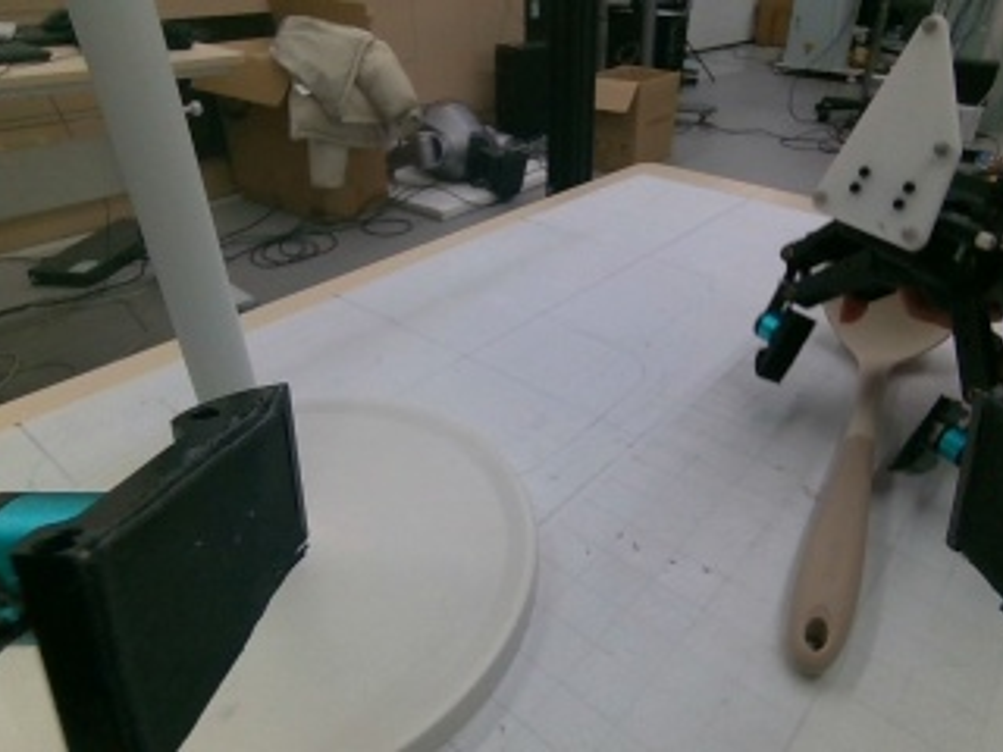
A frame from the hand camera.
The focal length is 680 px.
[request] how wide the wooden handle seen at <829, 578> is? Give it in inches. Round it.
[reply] approx. 1 in
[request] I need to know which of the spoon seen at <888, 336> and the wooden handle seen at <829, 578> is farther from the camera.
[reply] the spoon
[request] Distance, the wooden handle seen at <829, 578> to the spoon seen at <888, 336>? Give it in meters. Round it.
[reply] approx. 0.21 m
